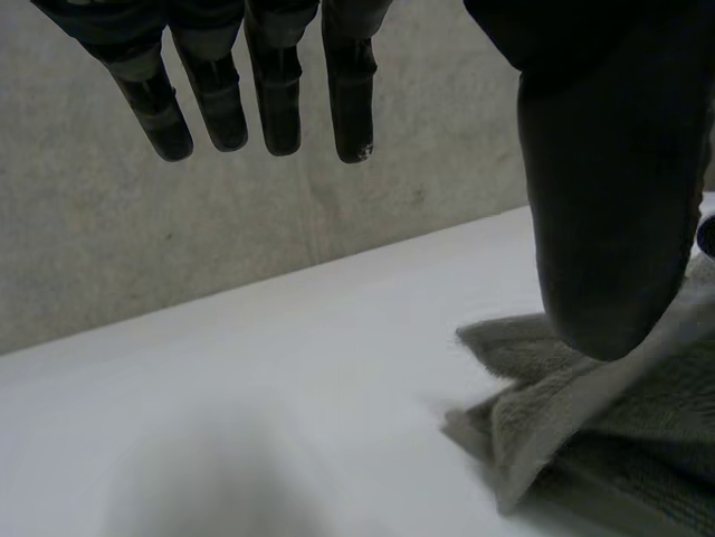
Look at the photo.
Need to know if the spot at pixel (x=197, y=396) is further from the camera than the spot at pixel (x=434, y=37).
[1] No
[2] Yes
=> 1
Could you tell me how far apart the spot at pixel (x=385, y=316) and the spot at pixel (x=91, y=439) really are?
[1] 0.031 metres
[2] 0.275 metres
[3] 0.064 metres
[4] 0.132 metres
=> 2
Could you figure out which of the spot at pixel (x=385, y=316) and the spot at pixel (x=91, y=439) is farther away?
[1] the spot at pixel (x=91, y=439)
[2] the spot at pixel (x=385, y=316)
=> 2
